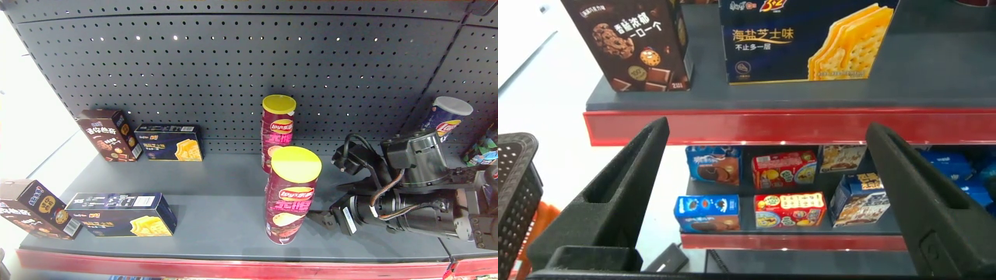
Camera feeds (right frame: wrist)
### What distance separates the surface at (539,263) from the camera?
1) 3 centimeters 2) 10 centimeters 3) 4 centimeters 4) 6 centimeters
4) 6 centimeters

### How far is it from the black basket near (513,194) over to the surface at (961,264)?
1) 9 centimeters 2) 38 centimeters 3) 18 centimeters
2) 38 centimeters

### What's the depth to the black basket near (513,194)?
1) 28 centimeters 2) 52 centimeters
1) 28 centimeters

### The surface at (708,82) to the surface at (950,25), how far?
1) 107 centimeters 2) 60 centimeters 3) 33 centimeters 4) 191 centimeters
3) 33 centimeters

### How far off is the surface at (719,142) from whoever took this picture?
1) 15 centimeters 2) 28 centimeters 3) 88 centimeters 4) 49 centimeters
2) 28 centimeters

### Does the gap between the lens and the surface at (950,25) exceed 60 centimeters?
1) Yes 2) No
2) No

